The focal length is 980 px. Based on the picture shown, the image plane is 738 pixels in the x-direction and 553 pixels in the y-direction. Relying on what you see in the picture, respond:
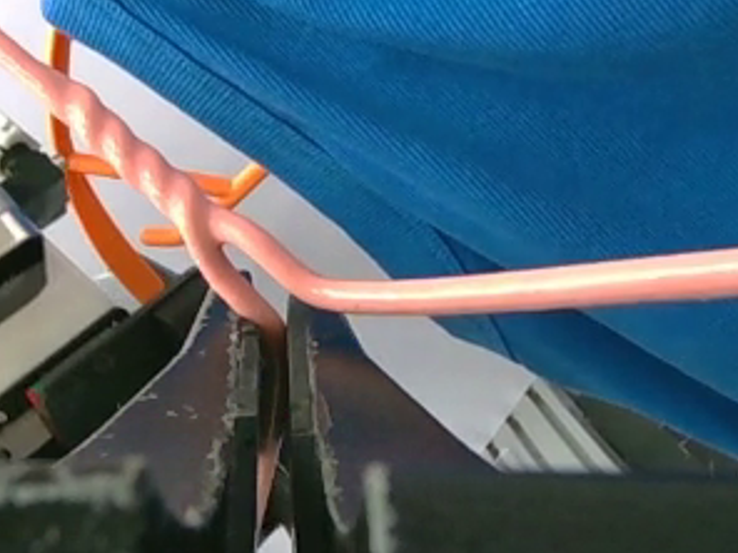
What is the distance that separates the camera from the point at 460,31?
23.4 cm

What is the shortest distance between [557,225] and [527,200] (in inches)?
0.41

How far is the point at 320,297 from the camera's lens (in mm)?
131

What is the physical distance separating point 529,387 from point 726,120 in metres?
0.640

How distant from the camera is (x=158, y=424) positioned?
0.089 meters

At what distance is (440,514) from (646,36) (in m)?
0.210

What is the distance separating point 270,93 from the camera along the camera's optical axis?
0.832ft

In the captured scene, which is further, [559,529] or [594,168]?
[594,168]

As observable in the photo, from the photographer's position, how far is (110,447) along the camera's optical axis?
0.084 meters

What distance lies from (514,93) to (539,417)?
0.620 meters

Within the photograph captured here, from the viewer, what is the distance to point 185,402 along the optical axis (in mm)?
95

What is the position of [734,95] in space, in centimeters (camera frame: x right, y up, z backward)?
(8.8, 4.4, -24.1)

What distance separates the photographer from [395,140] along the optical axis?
10.14 inches

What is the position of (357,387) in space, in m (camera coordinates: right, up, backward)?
(-0.001, -0.011, -0.100)

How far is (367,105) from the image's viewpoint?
0.257 m

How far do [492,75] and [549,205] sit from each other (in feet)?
0.128

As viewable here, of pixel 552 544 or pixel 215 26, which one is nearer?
pixel 552 544

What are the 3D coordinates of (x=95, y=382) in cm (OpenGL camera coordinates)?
(-7.2, -2.8, -25.7)

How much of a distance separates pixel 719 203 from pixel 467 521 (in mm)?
247

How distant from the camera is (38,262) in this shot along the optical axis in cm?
25.4
